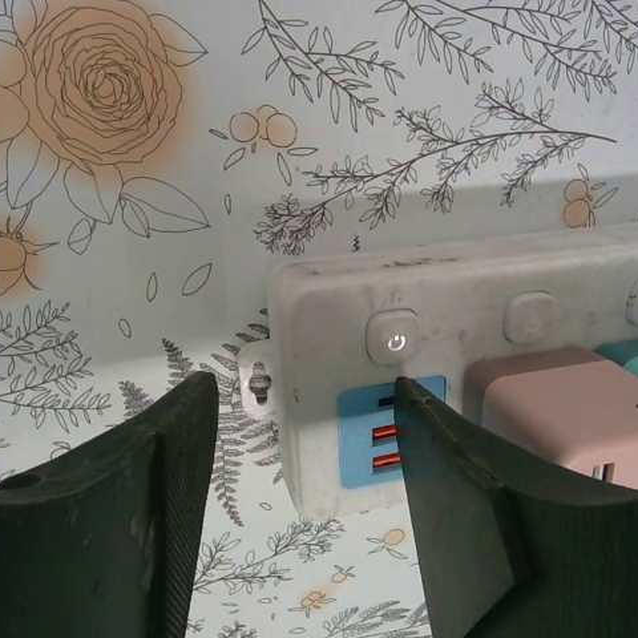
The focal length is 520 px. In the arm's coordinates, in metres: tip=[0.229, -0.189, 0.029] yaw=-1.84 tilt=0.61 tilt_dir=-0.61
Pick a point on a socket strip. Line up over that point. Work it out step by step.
Socket strip: pixel (592, 286)
Where the gripper would land: (303, 385)
Error right in the picture ≈ 0.085 m
Error up in the picture ≈ 0.027 m
Picture right, in the arm's axes = (cos(yaw), sin(yaw)) = (cos(-1.84), sin(-1.84)) = (-0.266, -0.964)
Picture up, in the arm's axes = (-sin(yaw), cos(yaw)) = (0.964, -0.266)
Move = error right · picture right + error up · picture up = 0.085 · (-0.266, -0.964) + 0.027 · (0.964, -0.266) = (0.003, -0.089) m
Target = tip + move = (0.229, -0.189) + (0.003, -0.089) = (0.232, -0.278) m
Length of the move = √(0.003² + (-0.089)²) = 0.089 m
Already lined up (within 0.02 m)? 0.089 ≥ 0.02, so no
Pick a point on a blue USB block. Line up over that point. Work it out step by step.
Blue USB block: pixel (364, 408)
Where the gripper would land: (303, 385)
Error right in the picture ≈ 0.016 m
Error up in the picture ≈ -0.006 m
Picture right, in the arm's axes = (cos(yaw), sin(yaw)) = (cos(-1.84), sin(-1.84)) = (-0.266, -0.964)
Picture up, in the arm's axes = (-sin(yaw), cos(yaw)) = (0.964, -0.266)
Move = error right · picture right + error up · picture up = 0.016 · (-0.266, -0.964) + (-0.006) · (0.964, -0.266) = (-0.010, -0.014) m
Target = tip + move = (0.229, -0.189) + (-0.010, -0.014) = (0.219, -0.203) m
Length of the move = √((-0.010)² + (-0.014)²) = 0.017 m
Already lined up (within 0.02 m)? 0.017 < 0.02, so yes
